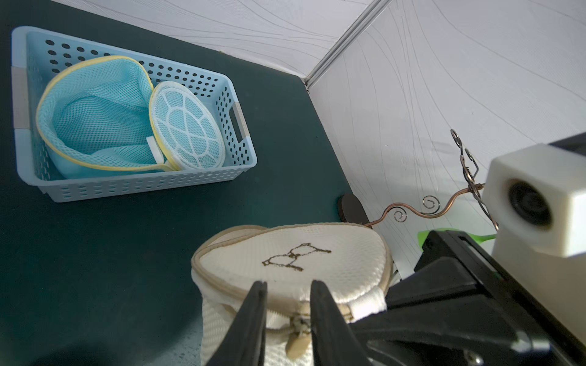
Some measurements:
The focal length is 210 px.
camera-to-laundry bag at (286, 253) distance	15.1 cm.
